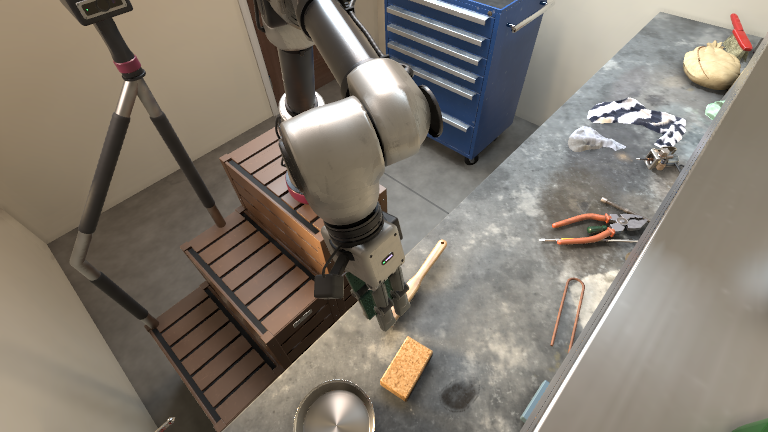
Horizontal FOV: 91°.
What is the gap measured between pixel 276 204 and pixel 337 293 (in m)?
0.757

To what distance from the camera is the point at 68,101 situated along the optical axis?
6.013 ft

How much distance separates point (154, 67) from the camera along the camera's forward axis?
203.5cm

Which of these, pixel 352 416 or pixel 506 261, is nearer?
pixel 352 416

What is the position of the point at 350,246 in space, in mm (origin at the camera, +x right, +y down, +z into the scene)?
(-35, 32, 398)

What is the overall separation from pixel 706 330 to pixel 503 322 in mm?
729

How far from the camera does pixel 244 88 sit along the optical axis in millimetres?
2499

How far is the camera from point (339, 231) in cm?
38.8

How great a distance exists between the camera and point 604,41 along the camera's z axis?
2034 millimetres

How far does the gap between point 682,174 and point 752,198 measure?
4.1 cm

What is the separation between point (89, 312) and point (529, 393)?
202.9 centimetres

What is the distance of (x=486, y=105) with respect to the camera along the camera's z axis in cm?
198.3

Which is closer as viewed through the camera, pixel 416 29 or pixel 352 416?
pixel 352 416

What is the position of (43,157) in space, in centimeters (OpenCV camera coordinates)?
(-169.7, -29.2, 187.6)

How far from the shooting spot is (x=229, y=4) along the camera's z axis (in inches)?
84.75

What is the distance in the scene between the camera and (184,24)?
6.674 feet

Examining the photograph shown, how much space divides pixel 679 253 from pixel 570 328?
2.441ft

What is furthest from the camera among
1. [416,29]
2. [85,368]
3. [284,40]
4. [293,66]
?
[416,29]

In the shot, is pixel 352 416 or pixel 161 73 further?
pixel 161 73

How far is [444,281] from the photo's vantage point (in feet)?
3.004

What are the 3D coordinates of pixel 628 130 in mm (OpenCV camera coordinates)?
(813, -284, 1251)

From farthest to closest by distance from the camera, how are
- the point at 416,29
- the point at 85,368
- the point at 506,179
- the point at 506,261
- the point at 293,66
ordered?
the point at 416,29 > the point at 85,368 > the point at 506,179 > the point at 506,261 > the point at 293,66

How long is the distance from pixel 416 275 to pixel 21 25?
197.9cm
